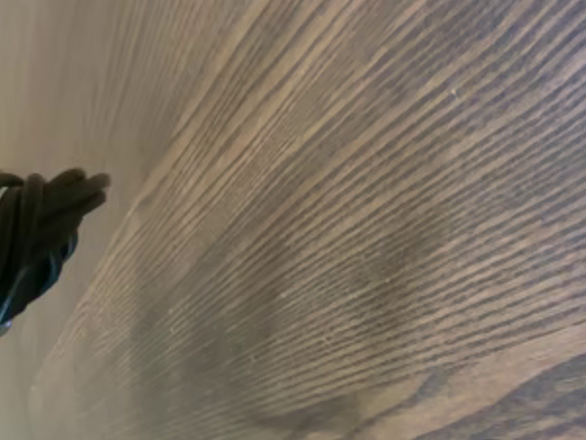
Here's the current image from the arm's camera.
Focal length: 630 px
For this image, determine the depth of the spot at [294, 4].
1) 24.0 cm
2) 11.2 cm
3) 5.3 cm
1
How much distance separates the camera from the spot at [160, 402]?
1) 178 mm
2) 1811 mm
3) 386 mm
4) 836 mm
3
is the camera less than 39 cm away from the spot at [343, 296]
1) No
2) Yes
2
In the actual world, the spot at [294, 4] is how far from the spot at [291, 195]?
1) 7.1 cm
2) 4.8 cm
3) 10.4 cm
1
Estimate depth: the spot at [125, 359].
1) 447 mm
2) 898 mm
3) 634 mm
1
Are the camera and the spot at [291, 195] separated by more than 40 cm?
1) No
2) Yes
1
